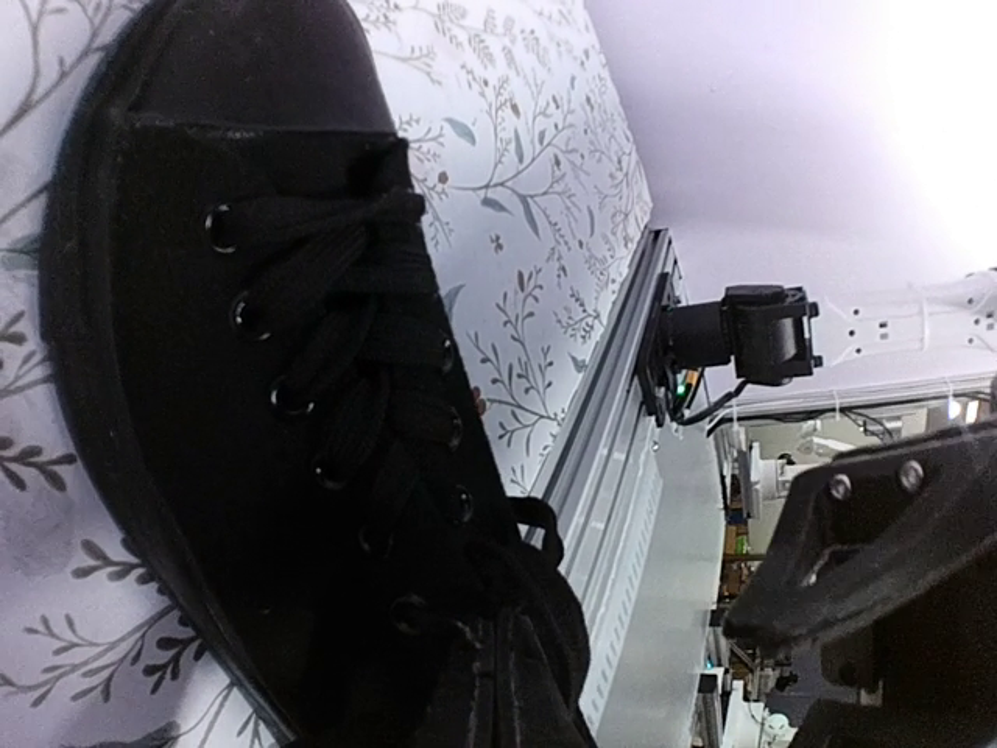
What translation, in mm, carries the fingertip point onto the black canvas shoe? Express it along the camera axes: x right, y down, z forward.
(-40, -48, -7)
